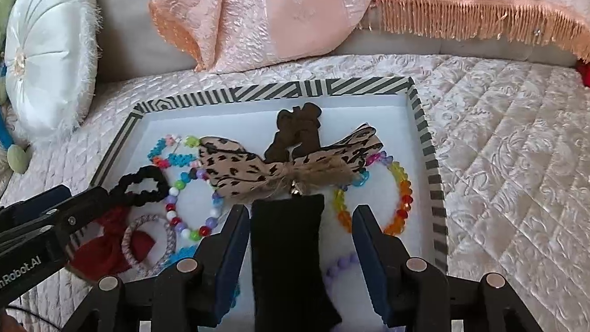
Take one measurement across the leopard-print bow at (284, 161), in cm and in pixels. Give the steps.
Real span: about 13.2 cm
Endpoints: (205, 168), (369, 155)
Apparent span = sqrt((369 - 205)^2 + (168 - 155)^2) = 165 px
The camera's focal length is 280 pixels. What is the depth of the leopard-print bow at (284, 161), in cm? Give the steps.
Depth = focal length * real span / apparent span = 280 * 13.2 / 165 = 22.4 cm
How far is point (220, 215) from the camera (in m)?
0.223
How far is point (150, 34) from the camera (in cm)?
43.1
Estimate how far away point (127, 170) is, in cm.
29.0
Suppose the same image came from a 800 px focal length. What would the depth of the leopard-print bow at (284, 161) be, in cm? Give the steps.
Depth = focal length * real span / apparent span = 800 * 13.2 / 165 = 64.0 cm
